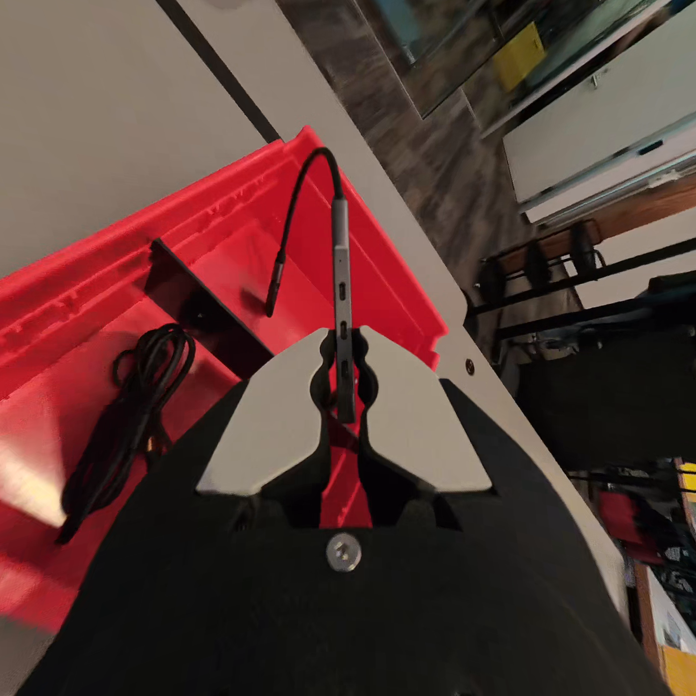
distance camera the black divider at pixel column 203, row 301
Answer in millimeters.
Roughly 173 millimeters

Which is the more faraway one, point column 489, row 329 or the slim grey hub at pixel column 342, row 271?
Point column 489, row 329

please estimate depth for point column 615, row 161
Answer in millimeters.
Roughly 2830 millimeters

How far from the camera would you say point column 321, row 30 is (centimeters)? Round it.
Roughly 164 centimeters

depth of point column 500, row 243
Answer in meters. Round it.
Roughly 2.85 meters

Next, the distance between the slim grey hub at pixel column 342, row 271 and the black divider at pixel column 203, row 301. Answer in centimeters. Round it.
Roughly 9 centimeters

